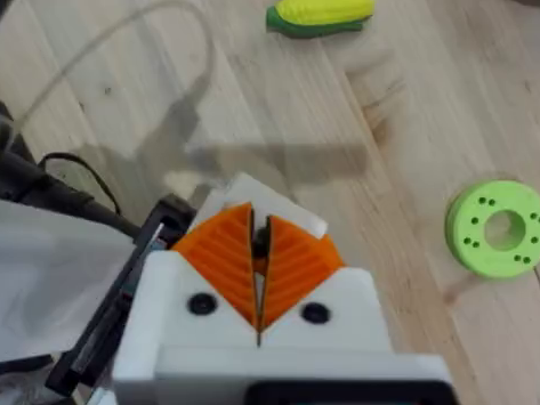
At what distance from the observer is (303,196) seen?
1.268 ft

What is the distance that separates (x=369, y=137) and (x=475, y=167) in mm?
103

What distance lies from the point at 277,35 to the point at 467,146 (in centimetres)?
20.0

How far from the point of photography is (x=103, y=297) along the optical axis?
0.18 meters

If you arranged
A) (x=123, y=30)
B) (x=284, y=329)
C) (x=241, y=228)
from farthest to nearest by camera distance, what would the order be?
(x=123, y=30)
(x=241, y=228)
(x=284, y=329)

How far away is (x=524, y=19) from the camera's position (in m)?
0.39

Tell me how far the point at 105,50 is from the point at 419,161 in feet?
0.98

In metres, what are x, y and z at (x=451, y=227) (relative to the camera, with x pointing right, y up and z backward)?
(0.163, -0.023, -0.386)

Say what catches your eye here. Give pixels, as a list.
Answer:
- flat bright-green ring-shaped disc (499,228)

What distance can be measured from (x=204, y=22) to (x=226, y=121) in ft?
0.29

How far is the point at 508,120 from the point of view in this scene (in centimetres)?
39.3

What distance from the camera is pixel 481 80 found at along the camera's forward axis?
1.273 ft

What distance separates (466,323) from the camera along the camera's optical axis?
1.346ft

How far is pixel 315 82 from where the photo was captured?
37.6cm

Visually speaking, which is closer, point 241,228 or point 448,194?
point 241,228

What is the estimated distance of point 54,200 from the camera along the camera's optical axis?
19.1 cm

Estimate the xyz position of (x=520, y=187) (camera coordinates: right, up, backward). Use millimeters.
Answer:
(220, 13, -380)

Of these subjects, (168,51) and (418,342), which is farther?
(418,342)
